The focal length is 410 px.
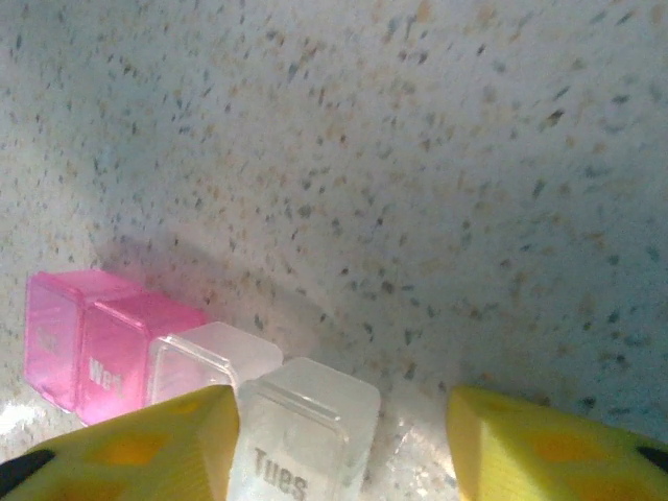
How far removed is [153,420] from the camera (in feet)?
0.241

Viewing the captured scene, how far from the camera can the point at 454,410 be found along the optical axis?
0.087 m

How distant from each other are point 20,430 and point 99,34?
0.173 meters

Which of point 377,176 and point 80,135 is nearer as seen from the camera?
point 377,176

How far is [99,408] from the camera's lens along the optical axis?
0.117m

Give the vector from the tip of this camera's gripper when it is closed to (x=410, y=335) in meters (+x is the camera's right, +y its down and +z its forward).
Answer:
(0.017, -0.015, 0.005)

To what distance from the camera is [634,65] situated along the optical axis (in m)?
0.074

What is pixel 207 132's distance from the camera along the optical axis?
0.389 ft

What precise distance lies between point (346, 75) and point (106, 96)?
0.088 metres

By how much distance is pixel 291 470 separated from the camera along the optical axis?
9.0cm

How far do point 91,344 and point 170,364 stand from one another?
3.0 cm

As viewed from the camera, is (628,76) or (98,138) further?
(98,138)

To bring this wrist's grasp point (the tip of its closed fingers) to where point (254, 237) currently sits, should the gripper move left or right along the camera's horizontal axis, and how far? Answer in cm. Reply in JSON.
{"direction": "left", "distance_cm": 2.4}

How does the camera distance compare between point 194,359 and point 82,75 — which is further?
point 82,75

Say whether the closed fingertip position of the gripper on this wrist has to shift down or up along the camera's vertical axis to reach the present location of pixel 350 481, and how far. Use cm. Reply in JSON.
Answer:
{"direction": "down", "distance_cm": 1.8}

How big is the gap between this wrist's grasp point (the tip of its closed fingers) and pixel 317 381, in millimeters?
9

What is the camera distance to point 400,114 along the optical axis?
93mm

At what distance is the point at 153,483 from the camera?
2.19 inches

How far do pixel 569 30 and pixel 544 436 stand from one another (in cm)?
7.5

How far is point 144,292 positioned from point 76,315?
0.79 inches

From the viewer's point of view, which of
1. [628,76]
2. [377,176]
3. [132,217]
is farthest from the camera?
[132,217]

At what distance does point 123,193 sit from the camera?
137mm

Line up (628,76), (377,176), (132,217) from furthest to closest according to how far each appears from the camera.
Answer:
1. (132,217)
2. (377,176)
3. (628,76)

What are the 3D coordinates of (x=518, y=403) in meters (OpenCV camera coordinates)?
(0.035, 0.029, 0.079)

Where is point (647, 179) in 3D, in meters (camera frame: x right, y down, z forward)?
(0.057, -0.014, 0.074)

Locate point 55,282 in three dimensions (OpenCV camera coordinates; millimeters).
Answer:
(-85, 8, 123)

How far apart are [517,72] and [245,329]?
0.094 m
